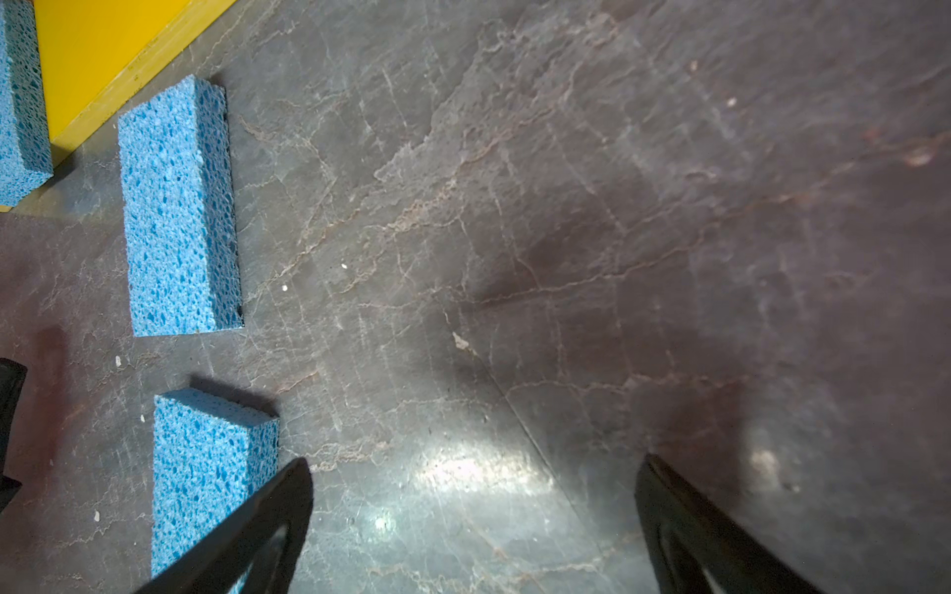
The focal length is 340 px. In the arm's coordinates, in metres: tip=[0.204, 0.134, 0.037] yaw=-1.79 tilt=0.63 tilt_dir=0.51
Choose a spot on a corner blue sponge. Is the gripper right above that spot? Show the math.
Corner blue sponge: at (216, 440)
Going straight down, the gripper lands at: (499, 438)
Error right in the image ~ -0.137 m
Error up in the image ~ -0.017 m
Image right, in the arm's axes = (cos(yaw), sin(yaw)) = (cos(-1.79), sin(-1.79)) = (-0.217, -0.976)
Image up, in the arm's axes = (-sin(yaw), cos(yaw)) = (0.976, -0.217)
Move = error right * image right + error up * image up = -0.137 * (-0.217, -0.976) + (-0.017) * (0.976, -0.217) = (0.013, 0.137) m
New position = tip + move = (0.204, 0.134) + (0.013, 0.137) = (0.217, 0.271) m
Length of the move = sqrt(0.013**2 + 0.137**2) = 0.138 m
Lined up (within 0.02 m)? 0.138 >= 0.02, so no
